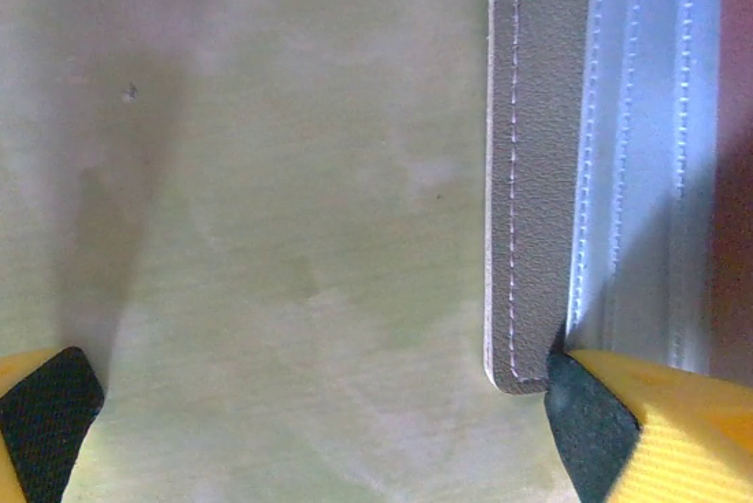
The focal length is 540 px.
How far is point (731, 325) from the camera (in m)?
0.087
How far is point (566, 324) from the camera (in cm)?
8.8
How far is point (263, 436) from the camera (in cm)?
9.6
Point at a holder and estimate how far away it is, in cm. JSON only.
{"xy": [541, 121], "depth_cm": 8.1}
